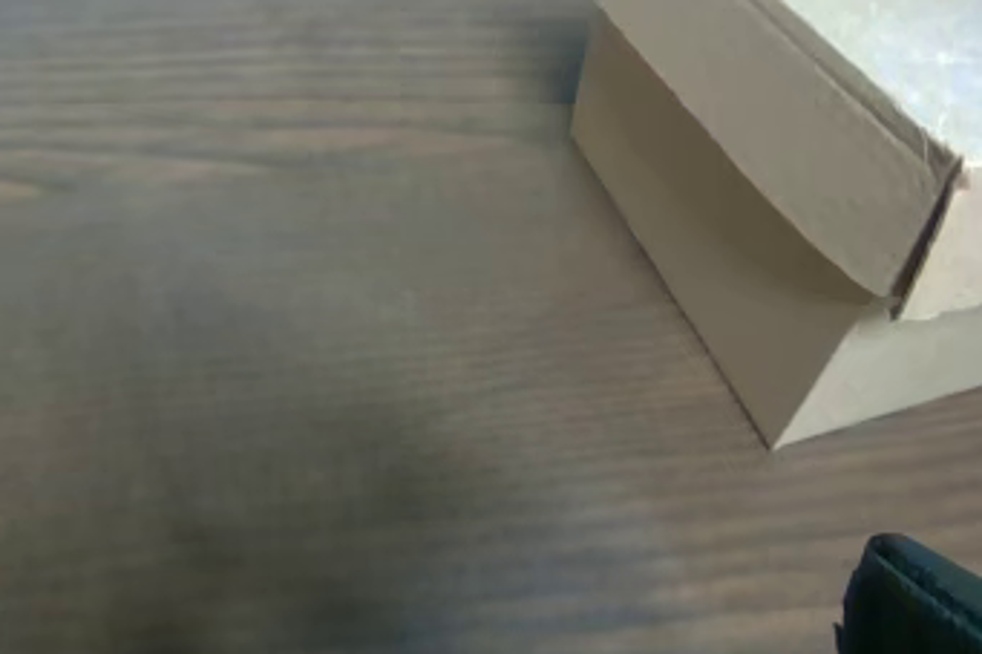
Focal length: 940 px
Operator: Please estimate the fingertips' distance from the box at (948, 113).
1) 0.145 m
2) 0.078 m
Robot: 1
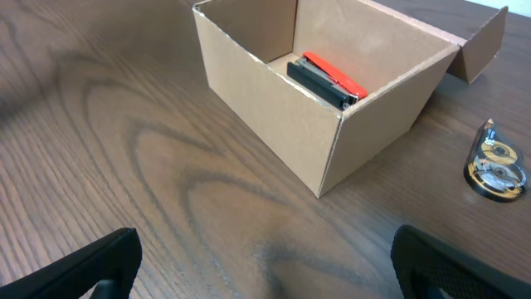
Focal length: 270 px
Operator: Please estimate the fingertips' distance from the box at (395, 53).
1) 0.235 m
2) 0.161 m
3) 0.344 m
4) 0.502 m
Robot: 1
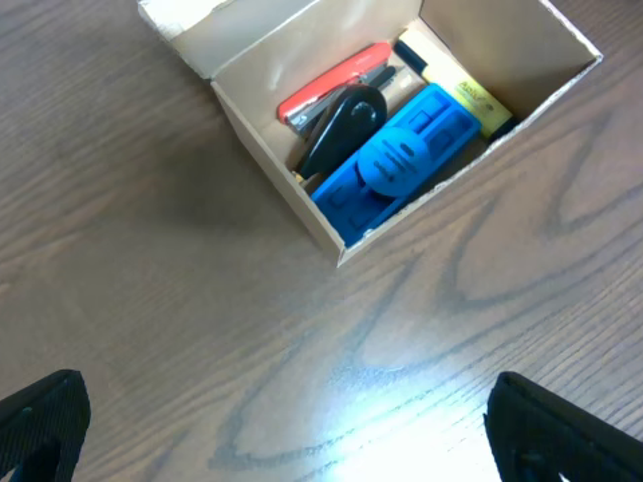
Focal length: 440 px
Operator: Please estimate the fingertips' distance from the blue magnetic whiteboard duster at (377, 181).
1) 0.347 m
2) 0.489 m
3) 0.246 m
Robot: 3
